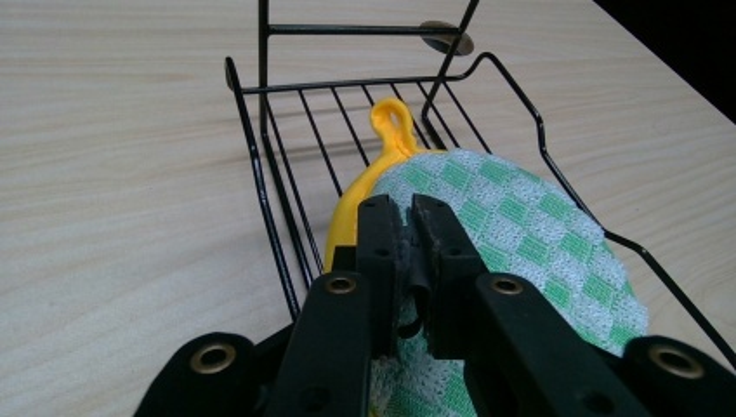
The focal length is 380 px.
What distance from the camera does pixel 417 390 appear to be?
0.282 feet

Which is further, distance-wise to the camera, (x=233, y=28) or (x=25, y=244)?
(x=233, y=28)

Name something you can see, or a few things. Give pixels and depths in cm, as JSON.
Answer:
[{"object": "rack", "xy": [280, 193], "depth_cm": 19.2}, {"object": "round pot holder", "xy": [523, 235], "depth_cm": 11.6}]

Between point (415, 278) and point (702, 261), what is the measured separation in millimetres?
257

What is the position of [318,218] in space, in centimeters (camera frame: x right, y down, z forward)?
(-2.4, 0.5, 19.2)

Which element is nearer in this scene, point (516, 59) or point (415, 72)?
point (415, 72)

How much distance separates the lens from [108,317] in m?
0.14

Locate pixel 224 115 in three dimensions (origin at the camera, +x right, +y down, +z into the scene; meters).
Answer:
(-0.081, -0.053, 0.215)

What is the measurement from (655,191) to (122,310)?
331 mm

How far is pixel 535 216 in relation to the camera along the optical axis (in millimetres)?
121

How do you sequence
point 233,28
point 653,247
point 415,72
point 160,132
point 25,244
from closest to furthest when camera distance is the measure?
point 25,244, point 160,132, point 653,247, point 233,28, point 415,72

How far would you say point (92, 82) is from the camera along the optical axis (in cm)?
20.7

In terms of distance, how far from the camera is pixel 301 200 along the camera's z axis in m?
0.20

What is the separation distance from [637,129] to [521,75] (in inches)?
4.18

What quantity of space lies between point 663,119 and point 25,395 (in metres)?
0.46

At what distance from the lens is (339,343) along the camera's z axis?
0.06 meters

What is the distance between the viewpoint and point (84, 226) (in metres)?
0.16

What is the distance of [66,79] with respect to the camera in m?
0.20
